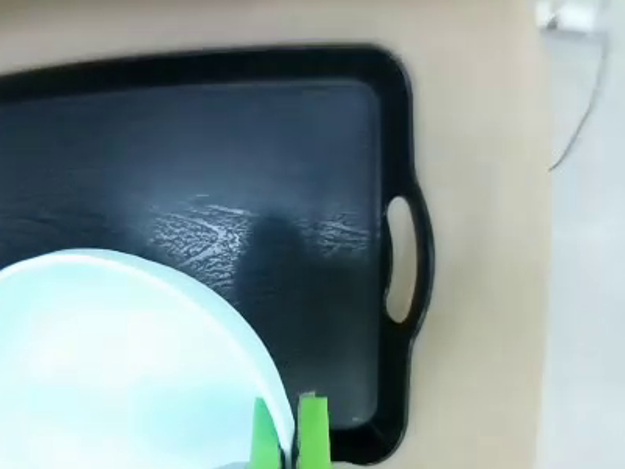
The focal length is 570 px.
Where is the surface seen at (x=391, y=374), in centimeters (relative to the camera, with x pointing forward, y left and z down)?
(38.2, -5.6, 9.7)

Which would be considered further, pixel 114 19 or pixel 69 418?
pixel 114 19

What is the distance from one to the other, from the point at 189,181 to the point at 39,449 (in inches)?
10.00

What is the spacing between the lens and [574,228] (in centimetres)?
125.6

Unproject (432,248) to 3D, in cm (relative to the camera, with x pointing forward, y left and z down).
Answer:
(35.4, -7.6, 0.8)

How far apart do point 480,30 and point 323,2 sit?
115mm

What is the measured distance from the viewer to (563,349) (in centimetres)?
126.7

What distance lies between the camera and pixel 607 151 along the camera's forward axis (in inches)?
48.92

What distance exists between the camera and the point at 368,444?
1.248ft

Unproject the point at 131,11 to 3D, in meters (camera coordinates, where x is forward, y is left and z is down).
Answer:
(0.393, 0.135, -0.171)

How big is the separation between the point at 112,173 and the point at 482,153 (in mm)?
267

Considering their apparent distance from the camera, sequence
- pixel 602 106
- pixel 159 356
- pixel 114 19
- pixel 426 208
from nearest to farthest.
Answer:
pixel 159 356
pixel 426 208
pixel 114 19
pixel 602 106

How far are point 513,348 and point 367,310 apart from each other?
0.371 ft

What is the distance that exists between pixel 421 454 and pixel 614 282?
1.082m

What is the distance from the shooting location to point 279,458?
0.118 meters

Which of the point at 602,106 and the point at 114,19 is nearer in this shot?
the point at 114,19

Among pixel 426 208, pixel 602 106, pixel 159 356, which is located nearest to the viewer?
pixel 159 356

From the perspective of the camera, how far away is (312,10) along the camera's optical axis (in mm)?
387

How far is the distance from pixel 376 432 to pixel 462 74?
26.2 centimetres

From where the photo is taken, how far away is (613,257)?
1.252 meters

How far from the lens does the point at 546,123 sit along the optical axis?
0.382 meters

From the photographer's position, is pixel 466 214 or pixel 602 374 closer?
pixel 466 214

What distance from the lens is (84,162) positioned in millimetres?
399
